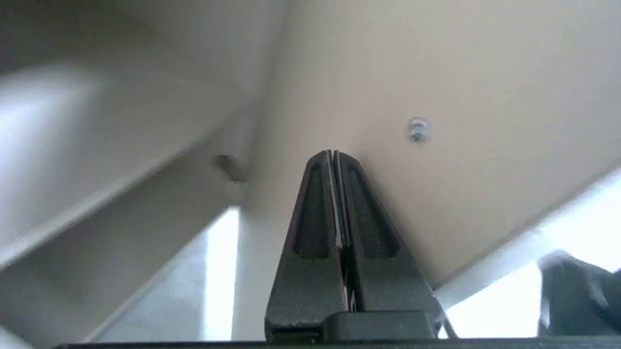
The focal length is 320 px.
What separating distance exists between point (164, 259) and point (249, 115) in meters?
0.313

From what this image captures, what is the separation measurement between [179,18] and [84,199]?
32.6 centimetres

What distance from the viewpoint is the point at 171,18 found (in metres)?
0.507

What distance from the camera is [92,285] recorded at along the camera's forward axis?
52.5cm

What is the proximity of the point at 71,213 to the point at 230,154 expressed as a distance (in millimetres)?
320

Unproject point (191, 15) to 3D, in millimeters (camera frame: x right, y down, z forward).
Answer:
(-181, -252, 484)

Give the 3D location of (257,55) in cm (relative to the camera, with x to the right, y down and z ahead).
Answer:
(-7.5, -18.0, 46.2)

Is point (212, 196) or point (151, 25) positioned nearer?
point (151, 25)

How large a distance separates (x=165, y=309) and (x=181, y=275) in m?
0.075

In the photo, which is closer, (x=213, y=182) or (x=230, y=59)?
(x=230, y=59)

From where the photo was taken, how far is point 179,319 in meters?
0.650

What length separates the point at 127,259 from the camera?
0.565 metres

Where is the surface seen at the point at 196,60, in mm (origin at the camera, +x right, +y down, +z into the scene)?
(-188, -197, 527)

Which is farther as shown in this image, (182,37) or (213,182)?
(213,182)

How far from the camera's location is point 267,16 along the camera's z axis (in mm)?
425

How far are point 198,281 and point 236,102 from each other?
41.9 centimetres

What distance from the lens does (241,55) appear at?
48.1cm

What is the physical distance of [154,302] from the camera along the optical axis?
0.645 m

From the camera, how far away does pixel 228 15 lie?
0.454 metres

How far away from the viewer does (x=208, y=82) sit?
1.686 ft

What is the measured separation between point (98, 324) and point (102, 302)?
0.032 meters
